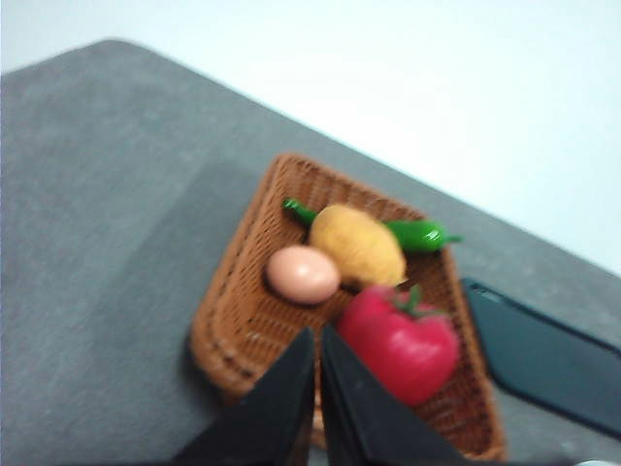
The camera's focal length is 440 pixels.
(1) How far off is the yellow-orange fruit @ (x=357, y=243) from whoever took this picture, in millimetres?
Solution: ~366mm
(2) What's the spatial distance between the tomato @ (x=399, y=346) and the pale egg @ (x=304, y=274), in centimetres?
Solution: ~9.2cm
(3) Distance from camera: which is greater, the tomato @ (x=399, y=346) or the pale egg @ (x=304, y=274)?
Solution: The pale egg
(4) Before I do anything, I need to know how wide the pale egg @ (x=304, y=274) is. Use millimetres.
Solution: ~59mm
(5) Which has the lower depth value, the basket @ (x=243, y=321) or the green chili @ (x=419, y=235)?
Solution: The basket
